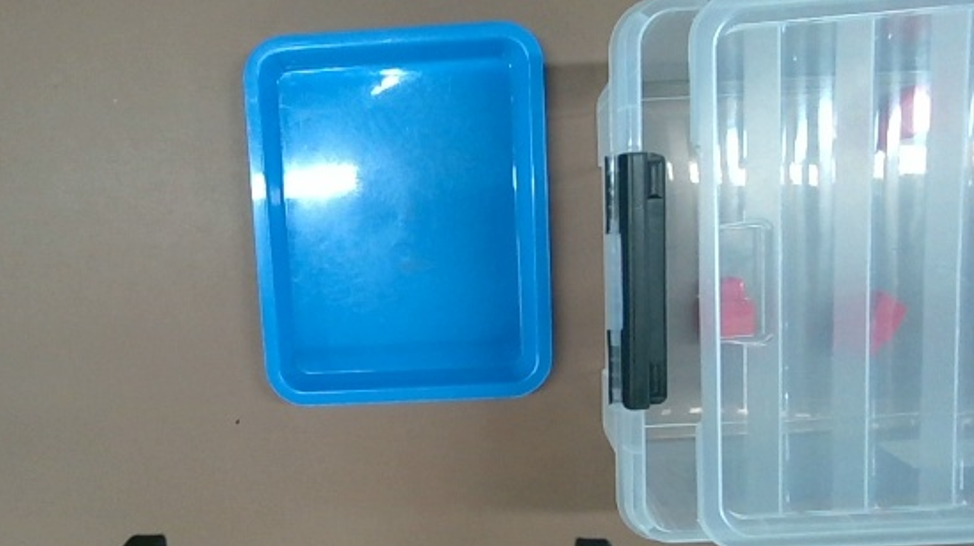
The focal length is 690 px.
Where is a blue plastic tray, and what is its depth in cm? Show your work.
Pixel: (398, 139)
Edge pixels: (391, 30), (410, 400)
Apparent size = sqrt((410 - 391)**2 + (400 - 30)**2) = 370 px
Actual size ~ 33.0 cm
Depth = focal length * actual size / apparent size = 690 * 33.0 / 370 = 61.5 cm
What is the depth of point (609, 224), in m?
0.49
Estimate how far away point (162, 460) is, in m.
0.68
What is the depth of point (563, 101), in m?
0.62
